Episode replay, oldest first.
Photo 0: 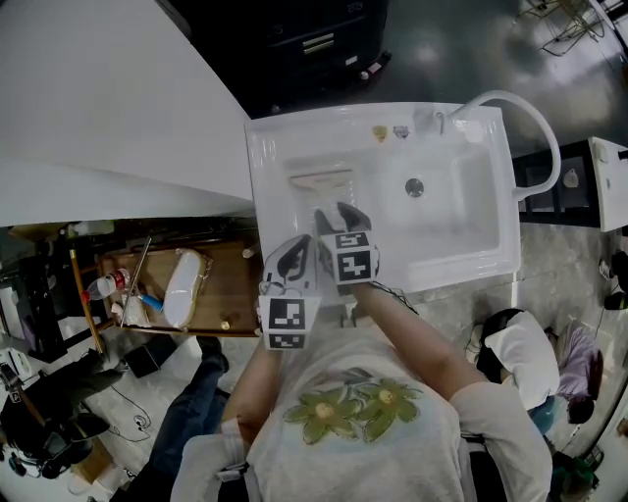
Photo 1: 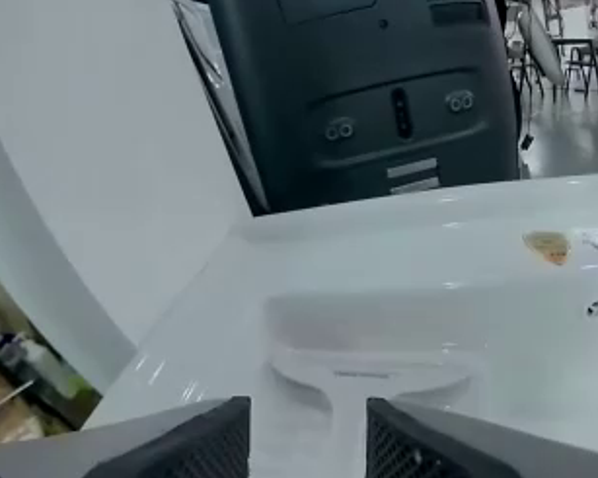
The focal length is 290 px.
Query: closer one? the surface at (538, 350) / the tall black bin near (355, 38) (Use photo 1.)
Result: the surface at (538, 350)
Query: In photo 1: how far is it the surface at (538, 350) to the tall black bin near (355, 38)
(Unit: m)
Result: 0.490 m
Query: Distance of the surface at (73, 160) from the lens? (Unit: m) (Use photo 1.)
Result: 0.176 m
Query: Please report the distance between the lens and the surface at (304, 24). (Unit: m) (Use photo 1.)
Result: 0.424 m
